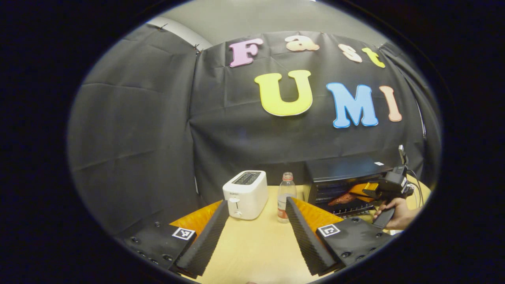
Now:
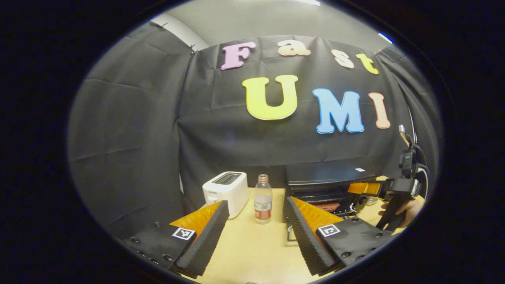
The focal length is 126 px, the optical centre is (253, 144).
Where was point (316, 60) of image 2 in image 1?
[325, 54]
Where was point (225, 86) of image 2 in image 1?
[236, 83]
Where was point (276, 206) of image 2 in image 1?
hidden
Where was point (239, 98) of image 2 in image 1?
[252, 95]
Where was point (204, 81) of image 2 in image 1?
[215, 80]
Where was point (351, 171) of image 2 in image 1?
[369, 166]
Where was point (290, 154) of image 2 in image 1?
[308, 150]
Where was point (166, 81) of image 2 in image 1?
[174, 81]
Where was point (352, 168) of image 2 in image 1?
[371, 162]
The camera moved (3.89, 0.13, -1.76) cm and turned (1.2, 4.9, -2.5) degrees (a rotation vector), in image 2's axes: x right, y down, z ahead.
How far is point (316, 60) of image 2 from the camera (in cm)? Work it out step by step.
Same point in image 1: (325, 54)
Lens distortion: too large to triangulate
Depth ≈ 65.4 cm
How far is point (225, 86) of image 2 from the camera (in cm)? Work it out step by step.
Same point in image 1: (236, 83)
Lens distortion: too large to triangulate
Depth ≈ 79.9 cm
